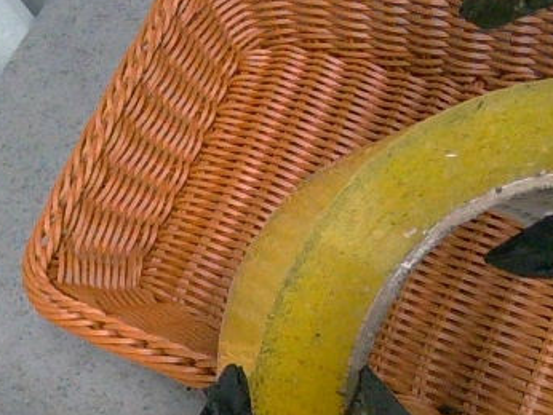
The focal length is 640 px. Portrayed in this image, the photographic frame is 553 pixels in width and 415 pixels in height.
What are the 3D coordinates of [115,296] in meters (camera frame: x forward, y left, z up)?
(0.309, 0.080, -0.044)

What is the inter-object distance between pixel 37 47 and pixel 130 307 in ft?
0.827

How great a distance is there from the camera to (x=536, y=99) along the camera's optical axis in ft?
0.343

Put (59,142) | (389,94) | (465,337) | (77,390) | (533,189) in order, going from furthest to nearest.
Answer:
(59,142) → (389,94) → (77,390) → (465,337) → (533,189)

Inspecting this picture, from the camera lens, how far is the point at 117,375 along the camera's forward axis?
1.084 feet

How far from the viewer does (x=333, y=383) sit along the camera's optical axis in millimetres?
95

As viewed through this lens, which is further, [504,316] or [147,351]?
[504,316]

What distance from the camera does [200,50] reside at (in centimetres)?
36.9

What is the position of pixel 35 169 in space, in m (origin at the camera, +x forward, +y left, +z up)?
(0.409, 0.157, 0.024)

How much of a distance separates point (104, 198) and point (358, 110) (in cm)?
14.6

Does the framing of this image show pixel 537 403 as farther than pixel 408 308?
No

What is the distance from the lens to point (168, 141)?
1.167 feet

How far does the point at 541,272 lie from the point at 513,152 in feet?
0.070

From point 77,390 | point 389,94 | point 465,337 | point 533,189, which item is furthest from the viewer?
point 389,94

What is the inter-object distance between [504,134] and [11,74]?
42.7 cm

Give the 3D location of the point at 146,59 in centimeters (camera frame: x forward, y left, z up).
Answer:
(33.8, 6.8, 7.6)

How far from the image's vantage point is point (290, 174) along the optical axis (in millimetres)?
352

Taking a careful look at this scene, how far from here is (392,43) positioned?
36.4 cm

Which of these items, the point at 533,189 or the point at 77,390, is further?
the point at 77,390

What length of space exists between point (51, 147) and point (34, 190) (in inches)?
1.27

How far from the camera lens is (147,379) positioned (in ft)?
1.069

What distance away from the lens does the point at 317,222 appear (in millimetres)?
98
